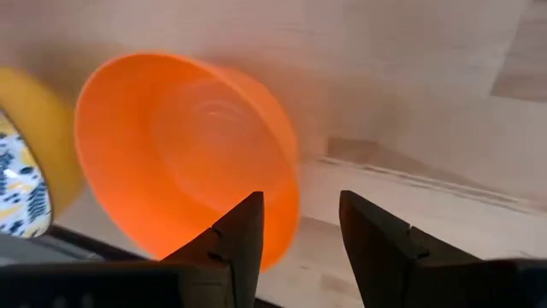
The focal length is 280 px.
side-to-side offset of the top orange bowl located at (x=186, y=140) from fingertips Left 7 cm
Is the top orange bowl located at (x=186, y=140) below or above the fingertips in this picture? Above
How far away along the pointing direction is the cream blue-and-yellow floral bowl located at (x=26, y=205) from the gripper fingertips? 8 cm
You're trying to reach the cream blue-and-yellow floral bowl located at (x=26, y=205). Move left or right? Left
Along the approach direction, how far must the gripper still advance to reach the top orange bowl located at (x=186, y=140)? 6 cm
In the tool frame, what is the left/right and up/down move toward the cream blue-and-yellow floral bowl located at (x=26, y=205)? Left 20 cm; down 5 cm
